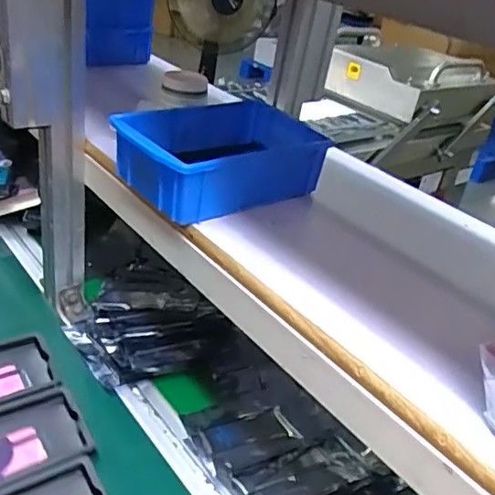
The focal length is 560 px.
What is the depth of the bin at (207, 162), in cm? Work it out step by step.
Endpoints: (116, 166), (332, 143)
Actual size ≈ 22.9 cm
Size in pixels = √((332 - 116)² + (166 - 143)²) = 217 px
Depth = focal length · actual size / size in pixels = 560 · 22.9 / 217 = 59.1 cm
